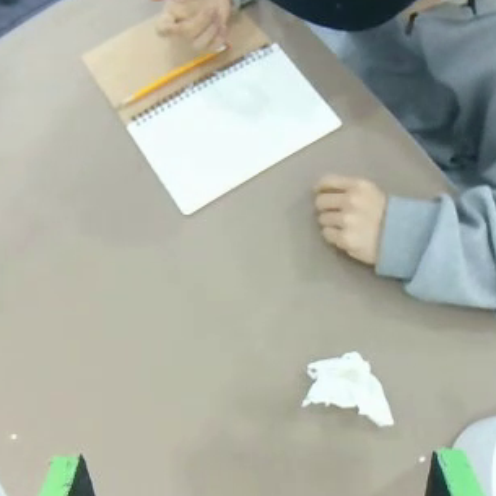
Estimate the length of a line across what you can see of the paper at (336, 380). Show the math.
True size ≈ 7.9 cm
Endpoints: (308, 373), (385, 393)
Size in the image = √((385 − 308)² + (393 − 373)²) = 80 px
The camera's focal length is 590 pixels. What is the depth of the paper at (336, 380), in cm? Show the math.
Depth = focal length × true size ÷ size in the image = 590 × 7.9 ÷ 80 = 58.3 cm
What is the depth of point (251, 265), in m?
0.616
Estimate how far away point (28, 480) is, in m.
0.556
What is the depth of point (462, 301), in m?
0.581
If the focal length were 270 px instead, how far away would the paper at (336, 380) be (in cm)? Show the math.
Depth = focal length × true size ÷ size in the image = 270 × 7.9 ÷ 80 = 26.7 cm
